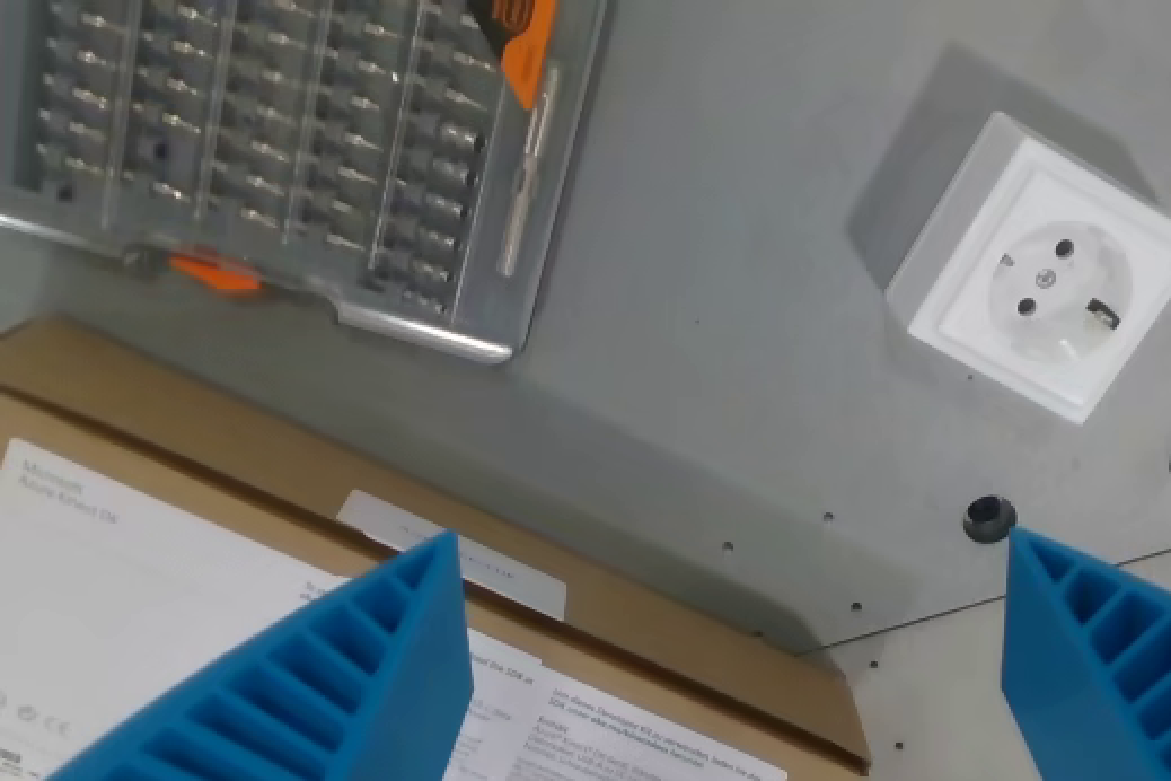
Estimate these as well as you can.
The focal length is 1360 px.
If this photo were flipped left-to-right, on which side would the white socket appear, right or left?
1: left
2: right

1

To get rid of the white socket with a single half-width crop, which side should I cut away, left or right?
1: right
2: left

1

